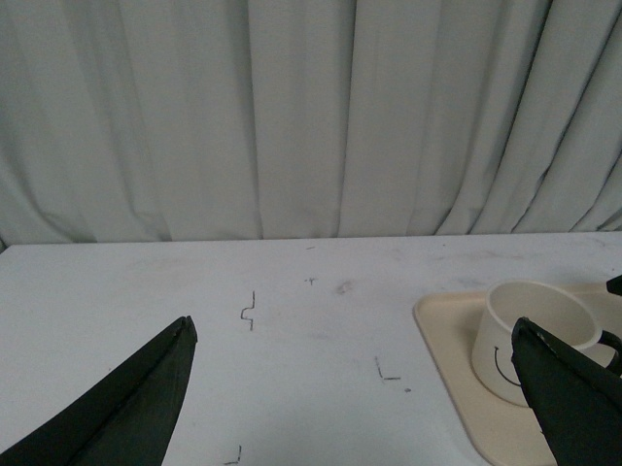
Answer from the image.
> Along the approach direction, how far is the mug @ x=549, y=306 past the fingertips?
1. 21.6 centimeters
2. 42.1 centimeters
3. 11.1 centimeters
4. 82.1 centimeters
1
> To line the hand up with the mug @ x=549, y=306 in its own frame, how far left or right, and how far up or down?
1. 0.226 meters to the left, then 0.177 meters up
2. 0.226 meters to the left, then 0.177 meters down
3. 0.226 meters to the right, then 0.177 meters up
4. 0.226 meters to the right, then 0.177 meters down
4
